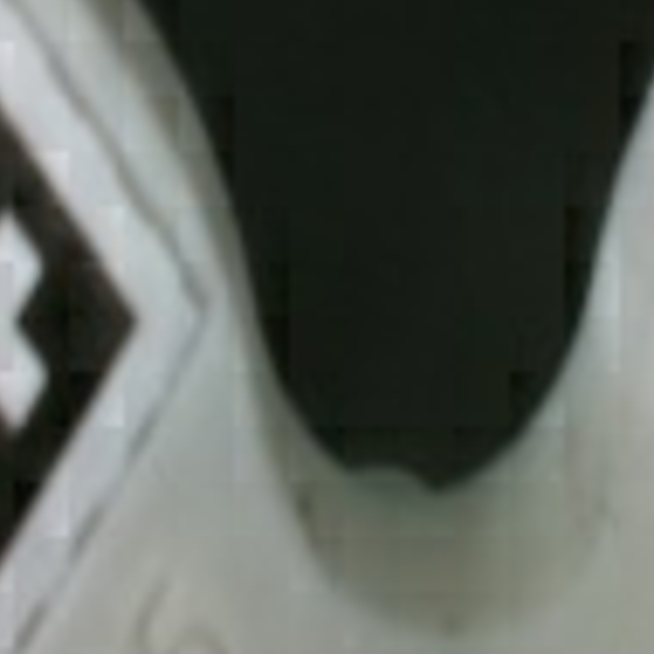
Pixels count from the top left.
Give me the range from the camera to point 540,285.
1. 158mm
2. 308mm
1

Give me the range from the camera to point 499,581.
1. 39mm
2. 24mm
3. 65mm
4. 107mm
3

Give me the range from the camera to point 409,37.
1. 149mm
2. 44mm
3. 81mm
1

Give me the range from the camera to point 375,616.
1. 114mm
2. 62mm
2

Give me the range from the camera to point 382,457.
1. 336mm
2. 161mm
3. 77mm
2

Give me the range from the camera to point 636,526.
1. 34mm
2. 61mm
3. 112mm
2

Point 203,106 — depth?
1. 149mm
2. 35mm
3. 57mm
4. 92mm
1

Point 375,616 from point 499,581, distance in millimeters?
8mm

